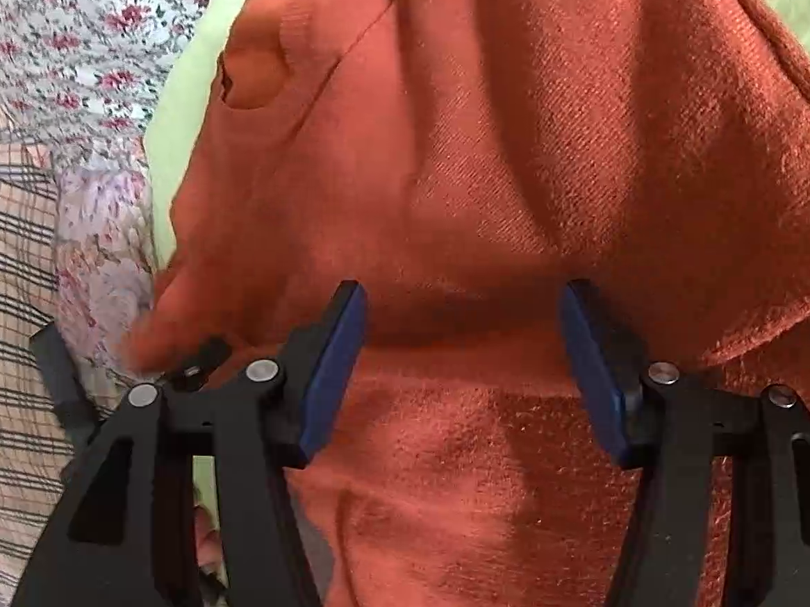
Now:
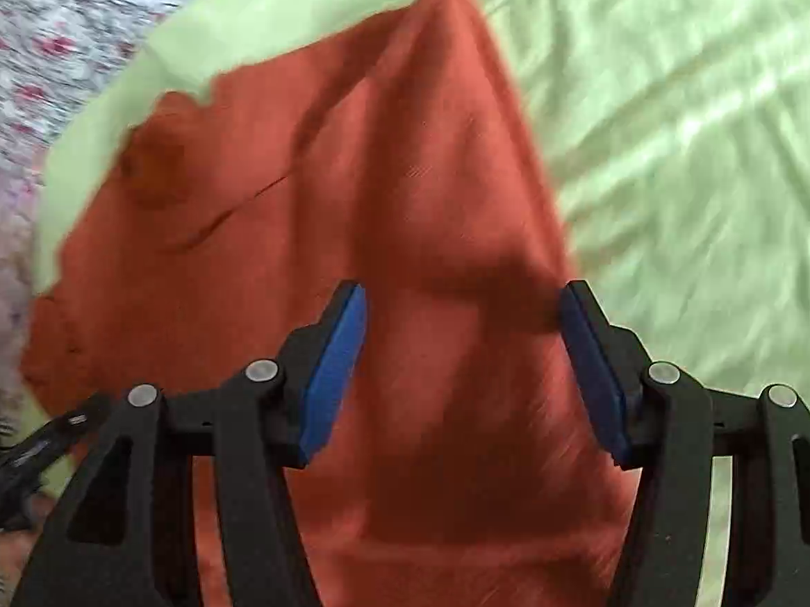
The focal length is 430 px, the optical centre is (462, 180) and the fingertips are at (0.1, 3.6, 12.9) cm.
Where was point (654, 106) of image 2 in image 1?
out of view
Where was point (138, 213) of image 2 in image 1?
[244, 117]
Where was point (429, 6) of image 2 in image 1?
out of view
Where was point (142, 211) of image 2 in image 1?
[248, 113]
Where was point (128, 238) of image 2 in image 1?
[238, 151]
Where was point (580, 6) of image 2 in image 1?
out of view
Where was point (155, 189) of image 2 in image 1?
[259, 81]
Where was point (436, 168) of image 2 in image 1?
out of view
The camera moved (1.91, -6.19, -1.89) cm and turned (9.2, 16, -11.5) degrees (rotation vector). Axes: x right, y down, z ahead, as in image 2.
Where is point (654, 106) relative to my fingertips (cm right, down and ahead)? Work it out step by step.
Same point in image 1: out of view, so can't triangulate
Estimated depth ≈ 13.6 cm
Right of the camera ≈ 6.6 cm
Down from the camera ≈ -2.5 cm
From the fingertips = (right, down, depth) - fingertips = (6.6, -2.5, 13.6) - (0.1, 3.6, 12.9) = (6.5, -6.1, 0.7) cm
Between the fingers? no
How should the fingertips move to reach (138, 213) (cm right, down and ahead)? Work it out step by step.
Same point in image 1: (244, 117)
Lens distortion: too large to triangulate
Estimated depth ≈ 23.2 cm
Right of the camera ≈ -22.2 cm
Down from the camera ≈ 2.3 cm
From the fingertips = (right, down, depth) - fingertips = (-22.2, 2.3, 23.2) - (0.1, 3.6, 12.9) = (-22.3, -1.3, 10.3) cm
Between the fingers? no
